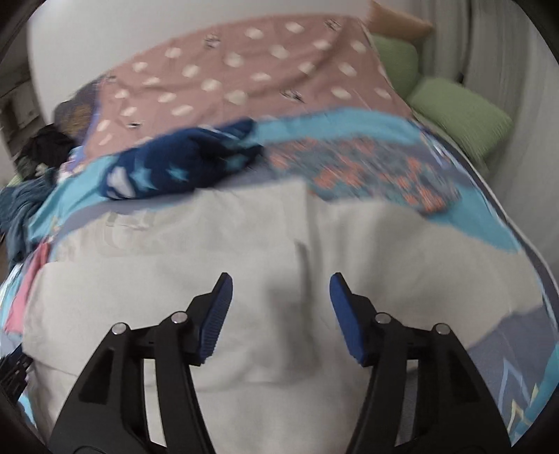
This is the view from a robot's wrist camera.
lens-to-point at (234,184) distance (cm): 29.2
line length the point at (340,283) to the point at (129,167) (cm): 35.6
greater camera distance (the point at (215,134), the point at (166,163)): point at (215,134)
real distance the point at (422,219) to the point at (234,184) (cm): 24.4
